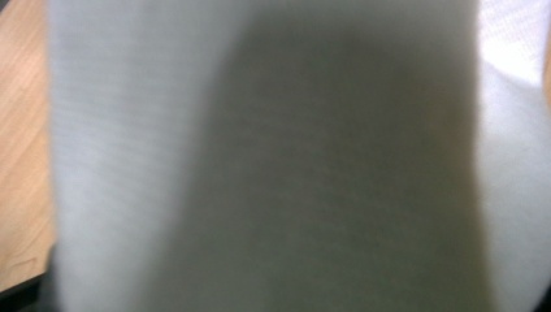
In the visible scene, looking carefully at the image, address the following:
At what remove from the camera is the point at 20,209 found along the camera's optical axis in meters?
0.175

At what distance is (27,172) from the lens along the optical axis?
180 mm

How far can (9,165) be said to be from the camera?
18.6 centimetres

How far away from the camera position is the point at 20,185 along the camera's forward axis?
0.180 m

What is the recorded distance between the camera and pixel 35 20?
216 millimetres

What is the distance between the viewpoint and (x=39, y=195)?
0.568 feet

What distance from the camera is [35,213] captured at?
0.171m

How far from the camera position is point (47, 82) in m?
0.196

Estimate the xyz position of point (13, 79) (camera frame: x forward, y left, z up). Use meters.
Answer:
(0.206, 0.192, 0.056)

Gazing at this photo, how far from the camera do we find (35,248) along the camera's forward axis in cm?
16.4
